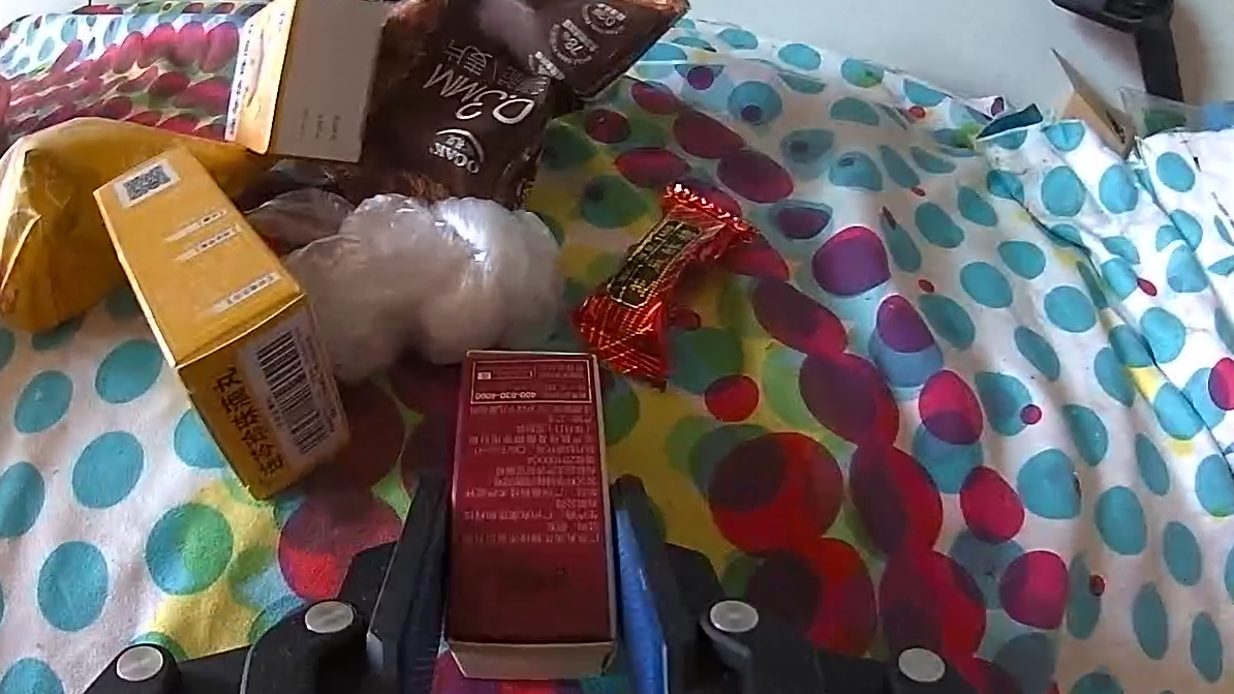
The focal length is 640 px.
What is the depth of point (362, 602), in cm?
8.4
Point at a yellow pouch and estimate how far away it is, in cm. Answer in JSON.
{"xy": [36, 219], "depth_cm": 14.4}
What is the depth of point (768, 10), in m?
0.317
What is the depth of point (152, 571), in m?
0.125
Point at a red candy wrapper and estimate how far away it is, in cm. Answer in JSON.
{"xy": [662, 283], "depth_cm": 16.2}
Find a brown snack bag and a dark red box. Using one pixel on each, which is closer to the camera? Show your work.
Brown snack bag: at (499, 76), depth ≈ 19.3 cm
Dark red box: at (531, 479), depth ≈ 11.3 cm
Comparison: 11.3 < 19.3
Closer to the camera: dark red box
